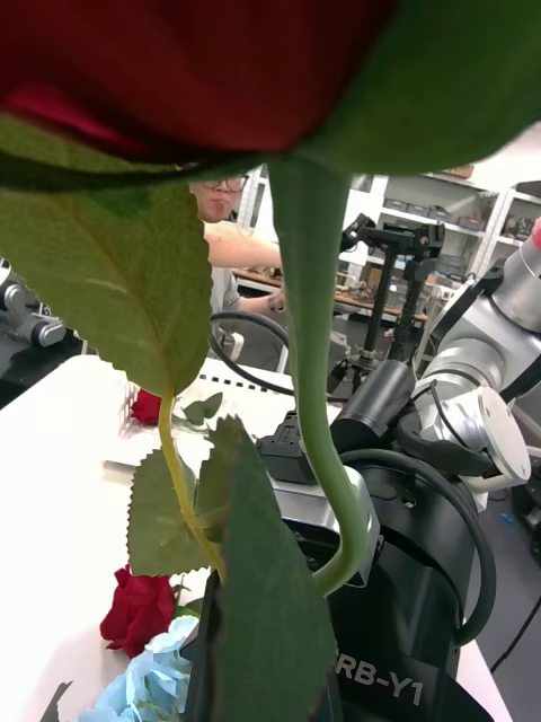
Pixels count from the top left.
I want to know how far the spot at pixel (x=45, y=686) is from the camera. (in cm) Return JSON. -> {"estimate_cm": 37.7}
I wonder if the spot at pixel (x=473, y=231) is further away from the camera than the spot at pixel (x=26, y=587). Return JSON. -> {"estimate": true}
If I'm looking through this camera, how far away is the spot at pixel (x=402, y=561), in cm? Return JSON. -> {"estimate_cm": 19.4}
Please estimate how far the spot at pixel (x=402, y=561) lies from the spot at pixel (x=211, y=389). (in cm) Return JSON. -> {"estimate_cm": 73.0}
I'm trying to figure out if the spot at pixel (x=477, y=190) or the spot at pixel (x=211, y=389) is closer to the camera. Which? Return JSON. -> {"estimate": "spot at pixel (x=211, y=389)"}
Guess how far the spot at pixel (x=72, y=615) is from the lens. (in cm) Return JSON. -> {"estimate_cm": 44.1}
